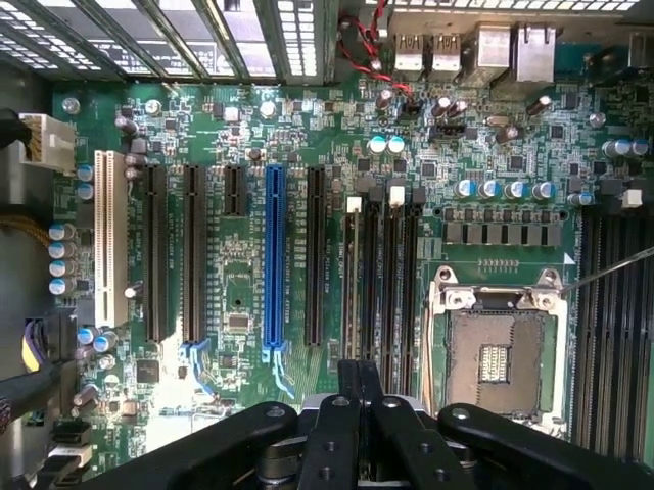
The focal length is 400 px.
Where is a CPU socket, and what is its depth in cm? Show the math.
Position in the image: (501, 357)
Edges: (444, 348), (567, 351)
Size in the image = sqrt((567 - 444)**2 + (351 - 348)**2) = 123 px
True size ~ 6.6 cm
Distance from the camera = focal length * true size / size in the image = 400 * 6.6 / 123 = 21.5 cm
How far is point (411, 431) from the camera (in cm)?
9.2
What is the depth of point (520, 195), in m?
0.201
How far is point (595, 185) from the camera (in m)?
0.208
